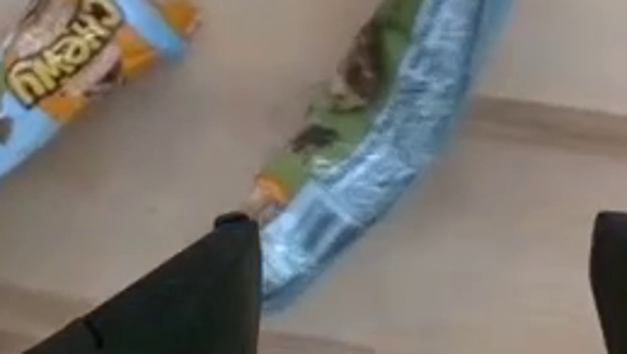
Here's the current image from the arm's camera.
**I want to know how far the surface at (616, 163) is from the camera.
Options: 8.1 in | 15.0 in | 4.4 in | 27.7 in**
8.1 in

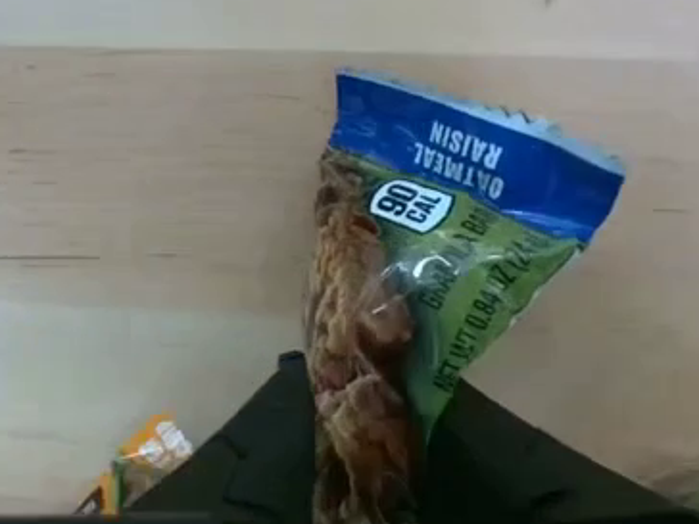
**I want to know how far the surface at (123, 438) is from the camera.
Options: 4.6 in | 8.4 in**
4.6 in

